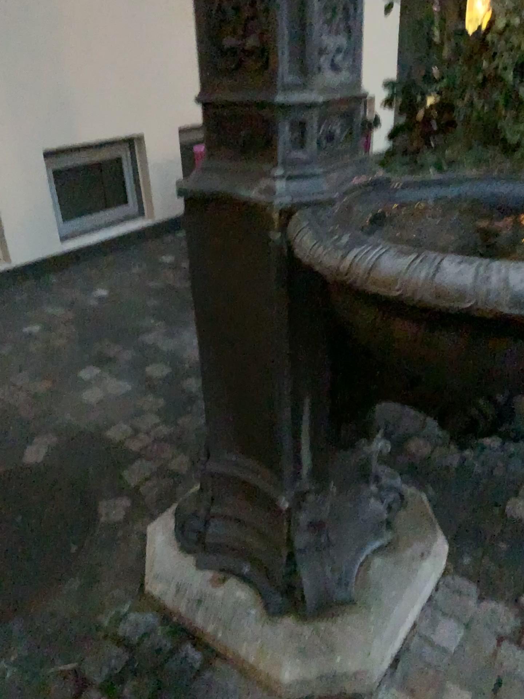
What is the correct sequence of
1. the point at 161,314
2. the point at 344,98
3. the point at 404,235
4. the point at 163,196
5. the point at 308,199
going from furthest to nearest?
the point at 163,196
the point at 161,314
the point at 404,235
the point at 344,98
the point at 308,199

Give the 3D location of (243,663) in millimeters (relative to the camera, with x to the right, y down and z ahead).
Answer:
(-40, 711, 1278)

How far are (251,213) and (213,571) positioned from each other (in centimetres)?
89

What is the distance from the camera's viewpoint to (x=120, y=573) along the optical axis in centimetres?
154

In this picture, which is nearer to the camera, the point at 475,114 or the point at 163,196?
the point at 475,114

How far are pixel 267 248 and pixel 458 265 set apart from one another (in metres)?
0.42

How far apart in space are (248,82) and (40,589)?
1.33 m

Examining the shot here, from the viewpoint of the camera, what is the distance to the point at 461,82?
2582mm

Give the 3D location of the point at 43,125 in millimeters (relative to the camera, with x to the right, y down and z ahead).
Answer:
(-1209, -1203, 3217)

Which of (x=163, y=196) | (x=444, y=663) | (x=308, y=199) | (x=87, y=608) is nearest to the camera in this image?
(x=308, y=199)

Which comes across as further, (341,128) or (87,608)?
(87,608)

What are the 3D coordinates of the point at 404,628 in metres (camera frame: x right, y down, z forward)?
(0.33, 0.67, 1.35)

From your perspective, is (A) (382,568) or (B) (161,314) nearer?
(A) (382,568)

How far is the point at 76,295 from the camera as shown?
309 cm

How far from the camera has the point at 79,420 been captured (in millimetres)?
2143

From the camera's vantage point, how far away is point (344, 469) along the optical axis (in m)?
1.39

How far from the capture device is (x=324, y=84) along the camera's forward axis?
39.6 inches

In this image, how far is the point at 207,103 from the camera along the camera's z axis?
105 cm

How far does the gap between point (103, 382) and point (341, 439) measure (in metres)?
1.33

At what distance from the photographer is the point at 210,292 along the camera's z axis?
1182 mm

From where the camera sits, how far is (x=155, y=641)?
1361 millimetres

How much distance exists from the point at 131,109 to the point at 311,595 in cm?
325

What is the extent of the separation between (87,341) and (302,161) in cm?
192
